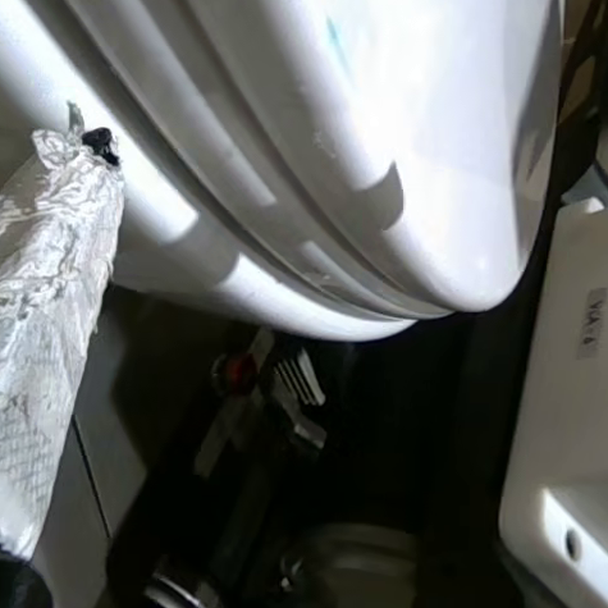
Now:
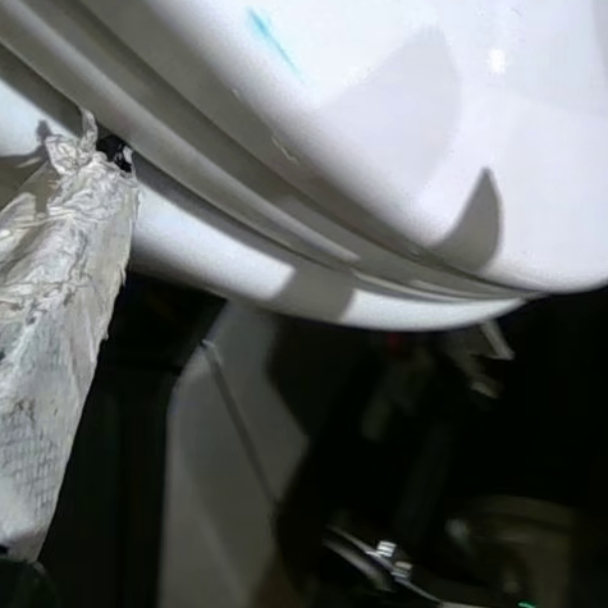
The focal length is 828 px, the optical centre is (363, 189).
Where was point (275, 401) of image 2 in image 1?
[116, 431]
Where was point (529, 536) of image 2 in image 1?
[366, 563]
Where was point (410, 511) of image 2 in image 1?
[227, 552]
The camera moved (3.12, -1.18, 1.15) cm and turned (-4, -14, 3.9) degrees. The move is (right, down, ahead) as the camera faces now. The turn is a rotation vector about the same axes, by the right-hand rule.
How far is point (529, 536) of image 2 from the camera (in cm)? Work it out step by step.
In image 1: (366, 563)
Lens distortion: small
Corrected for the turn = (366, 563) rotated by (4, 14, -3.9) degrees = (594, 499)
Disparity in x = 594 - 529 = 65 px
Pixels from centre = 594 - 363 = 231 px
Depth = (focal length * move right - pixels from centre * move ahead) / disparity = (828 * 3.12 - 231 * 1.15) / 65 = (2583.36 - 265.65) / 65 = 2317.71 / 65 = 35.7 cm
